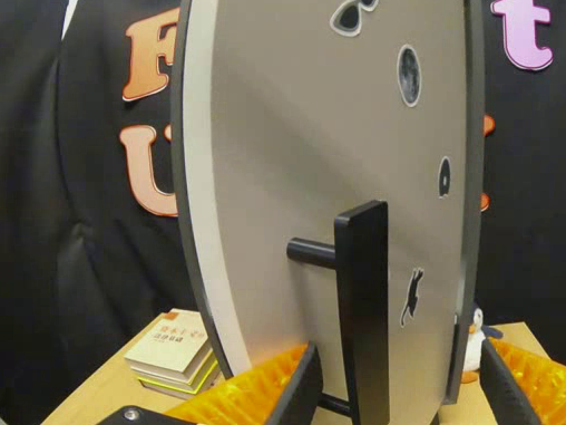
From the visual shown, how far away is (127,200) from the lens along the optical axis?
1068 mm

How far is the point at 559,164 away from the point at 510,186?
16.8cm

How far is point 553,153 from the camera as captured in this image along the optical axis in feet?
2.519

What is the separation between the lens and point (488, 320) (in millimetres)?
916

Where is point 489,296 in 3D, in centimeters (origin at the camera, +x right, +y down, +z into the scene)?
(57.2, 28.8, 89.9)

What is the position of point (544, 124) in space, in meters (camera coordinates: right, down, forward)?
(0.676, -0.273, 0.759)

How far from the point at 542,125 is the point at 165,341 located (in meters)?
1.100

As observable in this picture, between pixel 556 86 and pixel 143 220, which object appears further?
pixel 143 220

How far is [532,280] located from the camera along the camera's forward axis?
2.808 ft

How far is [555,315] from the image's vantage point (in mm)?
855

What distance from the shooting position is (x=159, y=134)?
0.992 meters

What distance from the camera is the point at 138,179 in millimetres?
1037

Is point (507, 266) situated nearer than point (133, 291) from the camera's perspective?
Yes

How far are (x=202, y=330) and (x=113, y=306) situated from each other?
1.942ft

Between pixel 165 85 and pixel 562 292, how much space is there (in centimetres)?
136.9

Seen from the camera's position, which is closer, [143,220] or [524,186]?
[524,186]

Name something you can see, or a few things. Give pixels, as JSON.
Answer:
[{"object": "bar handle", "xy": [363, 315]}, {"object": "shoe cabinet door", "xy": [312, 115]}]

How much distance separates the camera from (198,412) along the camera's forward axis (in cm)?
10.2
